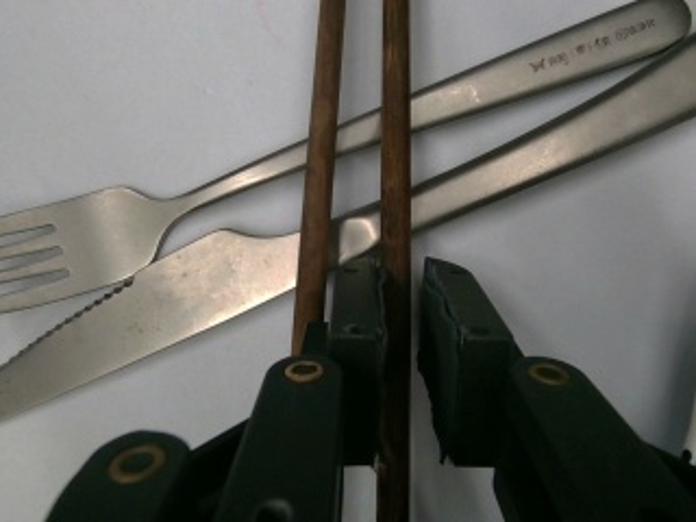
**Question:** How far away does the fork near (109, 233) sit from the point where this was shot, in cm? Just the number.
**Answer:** 11.5

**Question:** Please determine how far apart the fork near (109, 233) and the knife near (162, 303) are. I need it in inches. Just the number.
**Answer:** 0.8

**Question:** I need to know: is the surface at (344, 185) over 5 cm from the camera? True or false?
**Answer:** True

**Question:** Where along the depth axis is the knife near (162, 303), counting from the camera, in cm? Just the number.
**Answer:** 11.3

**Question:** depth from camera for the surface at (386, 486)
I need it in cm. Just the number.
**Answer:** 8.6

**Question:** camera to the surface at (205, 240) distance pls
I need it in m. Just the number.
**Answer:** 0.113

